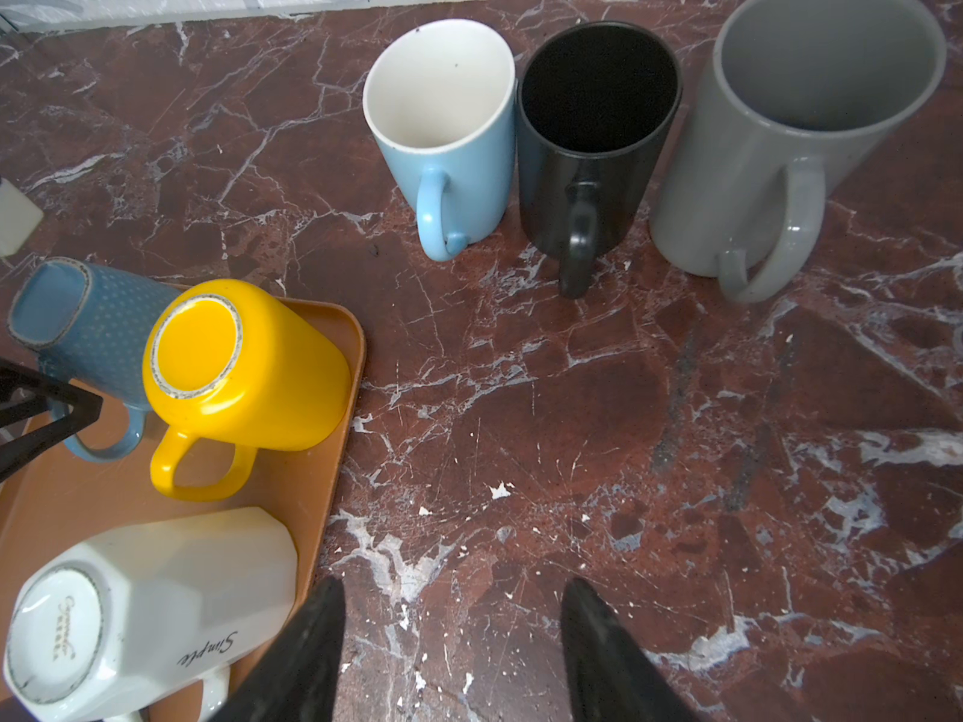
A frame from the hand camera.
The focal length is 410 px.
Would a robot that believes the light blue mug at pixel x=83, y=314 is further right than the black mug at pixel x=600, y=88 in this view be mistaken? yes
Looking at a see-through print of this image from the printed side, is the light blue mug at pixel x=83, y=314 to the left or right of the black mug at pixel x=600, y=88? left
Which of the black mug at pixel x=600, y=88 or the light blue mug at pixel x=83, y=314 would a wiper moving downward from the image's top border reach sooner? the black mug
